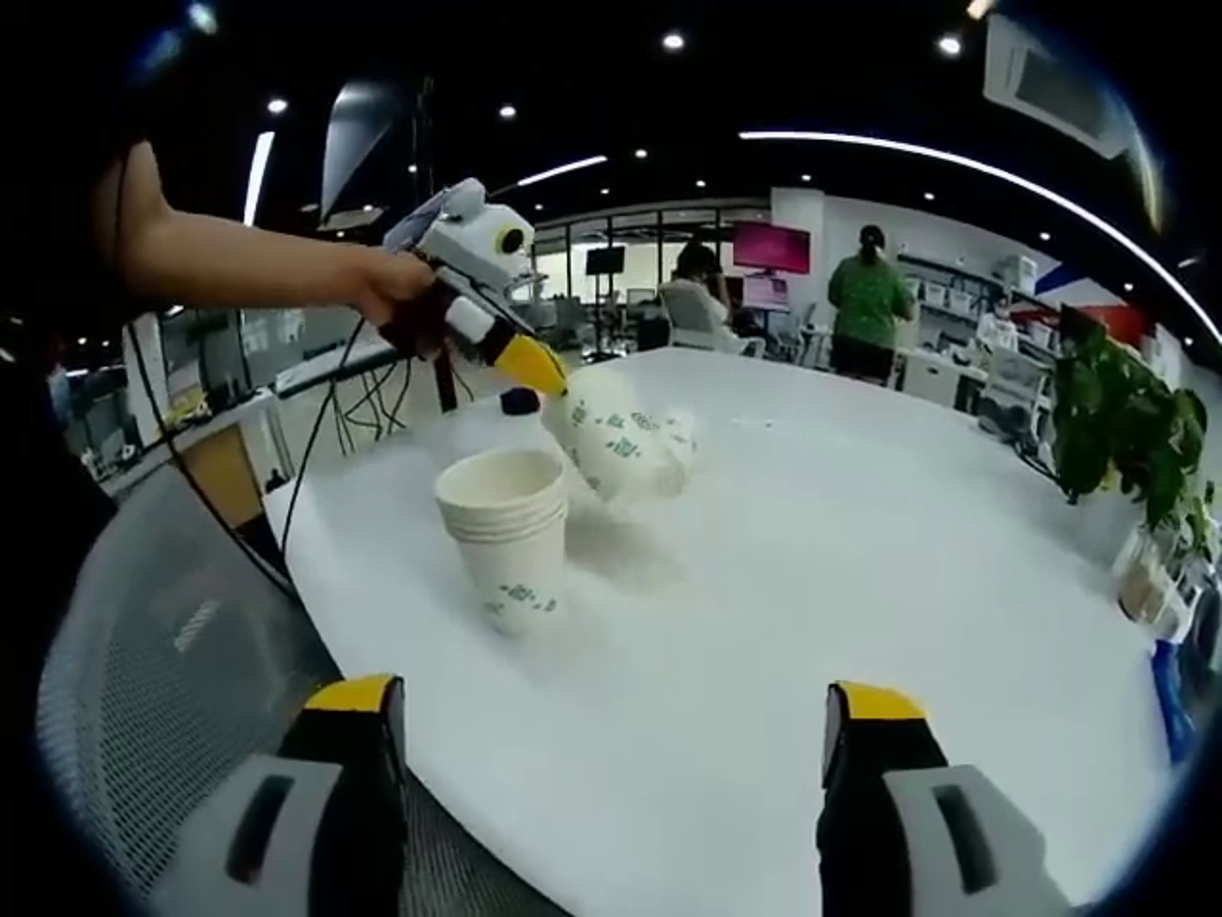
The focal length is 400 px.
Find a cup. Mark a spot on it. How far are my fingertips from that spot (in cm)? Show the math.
Where the fingertips would meet: pixel (645, 656), depth ≈ 12.8 cm
Cup: pixel (485, 524), depth ≈ 20.0 cm
Ahead = object depth − fingertip depth = 20.0 − 12.8 = 7.2 cm
Right of the fingertips ≈ -7.6 cm
Down from the fingertips ≈ -3.9 cm
Total distance = √(ahead² + right² + down²) = √(7.2² + (-7.6)² + (-3.9)²) = 11.2 cm
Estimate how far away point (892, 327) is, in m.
1.782
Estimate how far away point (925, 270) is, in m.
3.017
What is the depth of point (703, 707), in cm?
19.7
